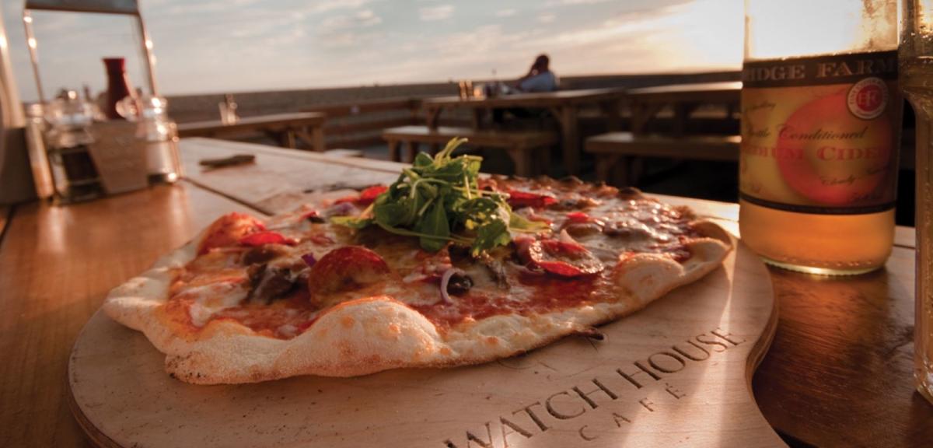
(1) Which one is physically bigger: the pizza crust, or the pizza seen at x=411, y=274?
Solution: bigger is the pizza
